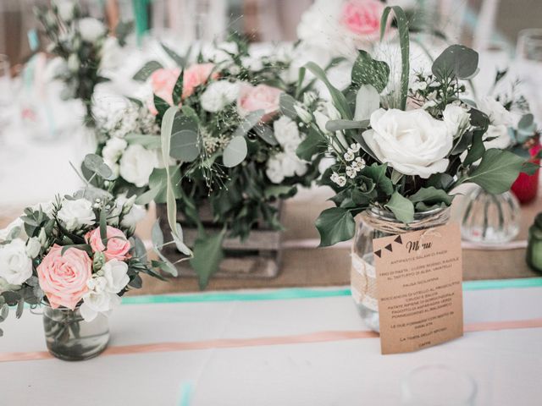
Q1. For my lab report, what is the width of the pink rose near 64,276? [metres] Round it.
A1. 0.07

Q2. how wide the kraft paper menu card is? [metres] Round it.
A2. 0.10

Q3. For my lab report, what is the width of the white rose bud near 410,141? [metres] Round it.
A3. 0.09

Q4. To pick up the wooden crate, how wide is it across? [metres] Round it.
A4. 0.17

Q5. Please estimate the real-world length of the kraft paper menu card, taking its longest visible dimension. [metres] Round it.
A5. 0.15

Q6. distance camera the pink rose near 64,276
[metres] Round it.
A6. 1.08

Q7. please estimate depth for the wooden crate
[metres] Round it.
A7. 1.38

